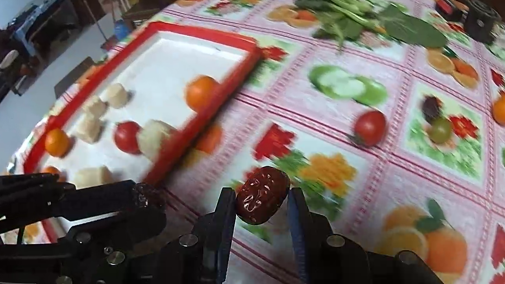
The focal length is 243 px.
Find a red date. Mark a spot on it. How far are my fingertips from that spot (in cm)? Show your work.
Where the fingertips would meet: pixel (260, 199), depth ~ 12.9 cm
Red date: pixel (262, 194), depth ~ 11.0 cm
Forward = object depth - fingertip depth = 11.0 - 12.9 = -1.9 cm
Right of the fingertips ~ 0.0 cm
Down from the fingertips ~ -0.7 cm
Distance = sqrt(forward**2 + right**2 + down**2) = sqrt((-1.9)**2 + 0.0**2 + (-0.7)**2) = 2.0 cm
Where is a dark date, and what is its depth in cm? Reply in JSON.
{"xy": [430, 105], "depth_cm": 18.9}
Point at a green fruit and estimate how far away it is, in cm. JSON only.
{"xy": [440, 128], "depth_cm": 17.0}
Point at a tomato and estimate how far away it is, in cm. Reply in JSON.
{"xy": [370, 125], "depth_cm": 17.5}
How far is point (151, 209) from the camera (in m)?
0.114
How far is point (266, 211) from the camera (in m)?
0.109
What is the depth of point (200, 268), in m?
0.068
